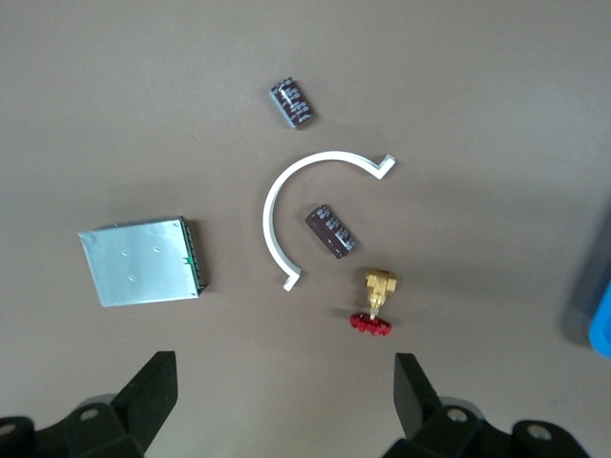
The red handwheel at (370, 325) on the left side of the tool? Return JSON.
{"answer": false}

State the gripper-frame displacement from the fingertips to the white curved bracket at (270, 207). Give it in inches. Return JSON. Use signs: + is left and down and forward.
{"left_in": 1, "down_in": -3, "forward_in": 11}

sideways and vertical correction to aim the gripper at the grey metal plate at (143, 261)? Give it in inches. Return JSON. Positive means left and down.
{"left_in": 7, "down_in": 0}

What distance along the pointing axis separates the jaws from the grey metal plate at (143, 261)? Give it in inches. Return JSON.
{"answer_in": 11}

